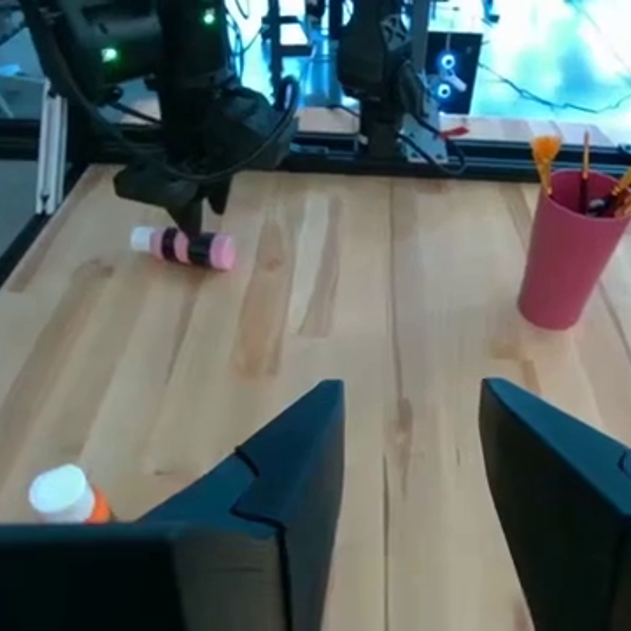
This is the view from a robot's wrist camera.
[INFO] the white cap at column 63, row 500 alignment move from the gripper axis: 0.165 m to the left, 0.134 m down
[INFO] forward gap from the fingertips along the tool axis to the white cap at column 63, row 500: 0.137 m
